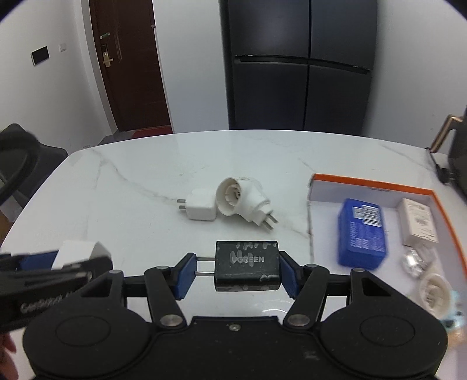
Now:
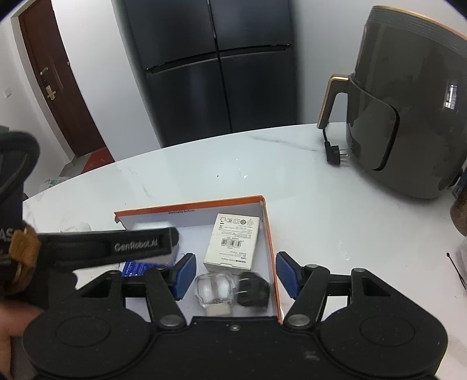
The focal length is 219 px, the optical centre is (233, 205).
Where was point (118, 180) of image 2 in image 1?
[260, 148]
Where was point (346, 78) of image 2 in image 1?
[461, 120]
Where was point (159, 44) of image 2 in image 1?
[255, 35]
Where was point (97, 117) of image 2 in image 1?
[170, 90]
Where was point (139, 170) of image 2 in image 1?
[285, 144]
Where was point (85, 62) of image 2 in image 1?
[172, 30]
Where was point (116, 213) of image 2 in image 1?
[314, 176]
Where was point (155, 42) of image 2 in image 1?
[251, 32]
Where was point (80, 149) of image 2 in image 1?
[125, 125]
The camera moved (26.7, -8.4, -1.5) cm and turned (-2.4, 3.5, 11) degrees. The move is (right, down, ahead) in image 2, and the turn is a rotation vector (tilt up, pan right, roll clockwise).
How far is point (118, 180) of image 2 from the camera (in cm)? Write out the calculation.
In image 1: (260, 148)
Lens distortion: too large to triangulate
Depth ≈ 44.8 cm
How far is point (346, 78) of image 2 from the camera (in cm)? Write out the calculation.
In image 1: (461, 120)
Lens distortion: too large to triangulate
Depth ≈ 29.6 cm
